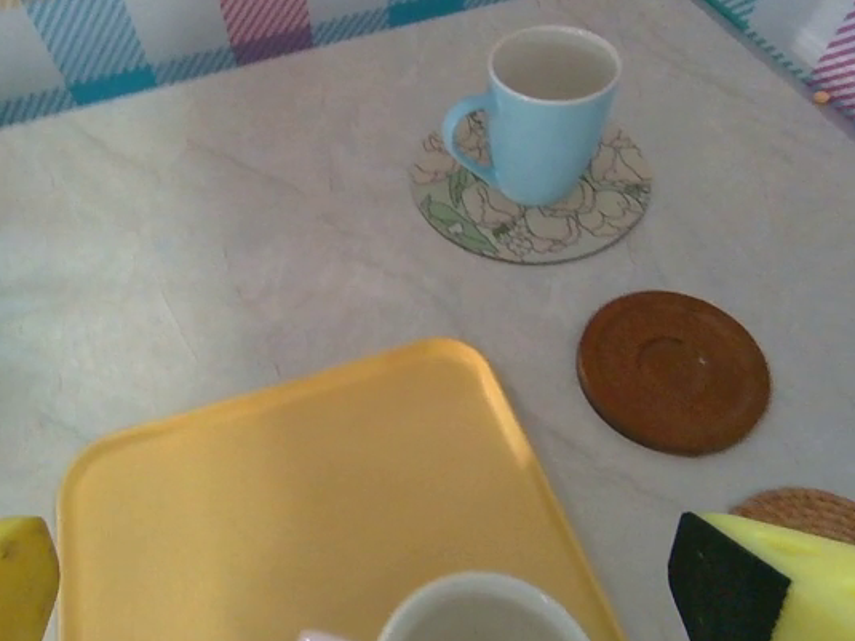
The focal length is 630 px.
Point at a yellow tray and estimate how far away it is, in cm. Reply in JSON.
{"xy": [245, 521], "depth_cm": 35.6}
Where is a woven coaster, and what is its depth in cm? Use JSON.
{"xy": [811, 510], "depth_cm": 32.9}
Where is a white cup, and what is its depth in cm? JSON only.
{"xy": [477, 633], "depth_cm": 28.3}
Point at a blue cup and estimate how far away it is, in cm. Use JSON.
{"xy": [555, 74], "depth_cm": 43.3}
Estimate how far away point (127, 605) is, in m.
0.336
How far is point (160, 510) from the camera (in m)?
0.364
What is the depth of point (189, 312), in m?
0.447
